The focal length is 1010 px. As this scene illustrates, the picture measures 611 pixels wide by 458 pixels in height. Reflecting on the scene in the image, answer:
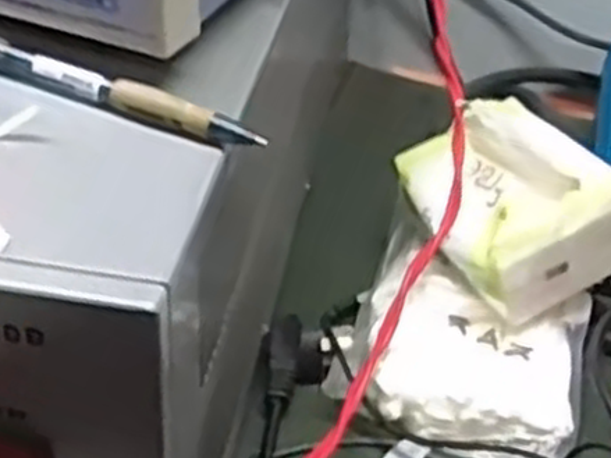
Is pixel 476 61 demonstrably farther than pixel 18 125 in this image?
Yes

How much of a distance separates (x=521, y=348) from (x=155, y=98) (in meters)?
0.268

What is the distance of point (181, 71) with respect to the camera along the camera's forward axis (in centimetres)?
40.2

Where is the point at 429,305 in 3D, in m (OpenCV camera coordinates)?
(0.068, 0.042, 0.548)

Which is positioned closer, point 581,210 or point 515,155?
point 581,210

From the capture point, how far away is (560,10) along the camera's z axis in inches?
35.43

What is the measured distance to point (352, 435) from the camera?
1.726 feet

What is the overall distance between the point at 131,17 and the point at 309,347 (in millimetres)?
237

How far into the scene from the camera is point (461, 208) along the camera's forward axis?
565 millimetres

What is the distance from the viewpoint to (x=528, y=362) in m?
0.535

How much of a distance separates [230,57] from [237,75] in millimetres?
13

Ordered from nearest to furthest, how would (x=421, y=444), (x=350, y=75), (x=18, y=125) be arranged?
(x=18, y=125) < (x=421, y=444) < (x=350, y=75)

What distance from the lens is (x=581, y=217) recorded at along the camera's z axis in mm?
522

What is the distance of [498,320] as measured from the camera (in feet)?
1.807

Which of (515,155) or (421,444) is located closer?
(421,444)

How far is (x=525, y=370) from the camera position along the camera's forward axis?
532 mm

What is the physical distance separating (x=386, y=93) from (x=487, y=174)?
11.88 inches

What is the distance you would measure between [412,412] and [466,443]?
3.2 cm

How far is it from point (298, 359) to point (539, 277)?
0.451ft

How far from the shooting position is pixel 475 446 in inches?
20.41

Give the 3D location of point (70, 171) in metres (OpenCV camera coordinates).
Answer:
(-0.080, -0.019, 0.352)

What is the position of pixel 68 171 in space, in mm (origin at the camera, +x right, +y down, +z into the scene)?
(-80, -19, 352)

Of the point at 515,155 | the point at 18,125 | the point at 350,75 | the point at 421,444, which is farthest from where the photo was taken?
the point at 350,75
